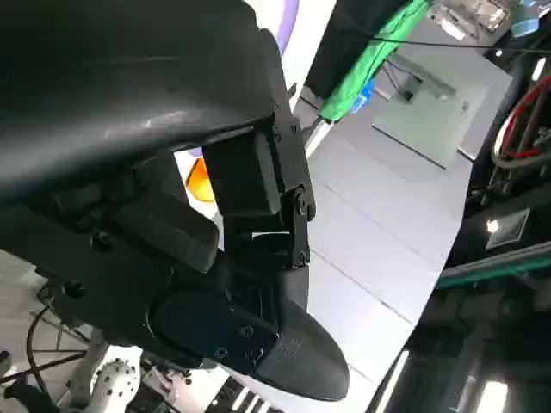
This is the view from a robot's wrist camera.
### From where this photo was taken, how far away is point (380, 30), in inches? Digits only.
29.4

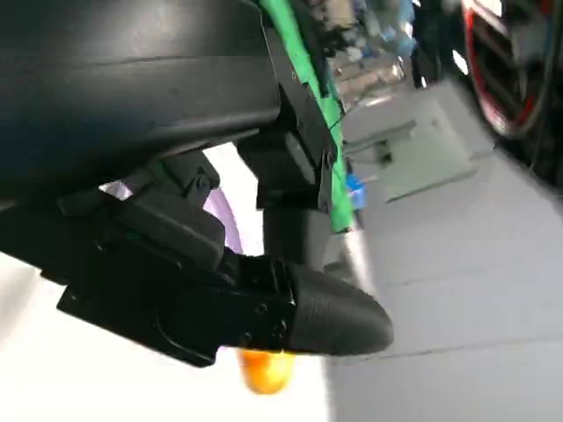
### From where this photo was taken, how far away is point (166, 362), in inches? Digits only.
11.1

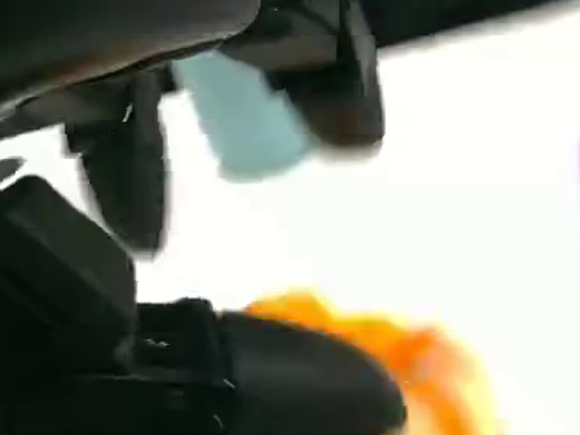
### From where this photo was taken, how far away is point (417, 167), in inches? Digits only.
14.4

